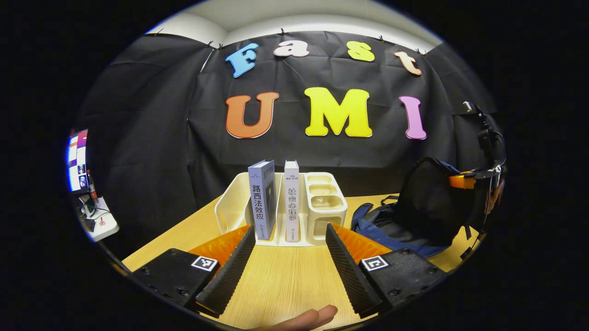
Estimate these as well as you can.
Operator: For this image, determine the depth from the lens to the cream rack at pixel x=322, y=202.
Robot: 39.4 cm
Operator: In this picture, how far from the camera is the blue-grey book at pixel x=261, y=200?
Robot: 33.5 cm
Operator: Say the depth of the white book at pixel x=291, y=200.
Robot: 33.4 cm
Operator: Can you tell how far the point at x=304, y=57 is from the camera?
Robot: 62.8 cm
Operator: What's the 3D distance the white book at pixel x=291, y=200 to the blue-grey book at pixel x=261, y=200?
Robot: 7.2 cm
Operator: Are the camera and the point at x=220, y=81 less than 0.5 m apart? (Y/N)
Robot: N
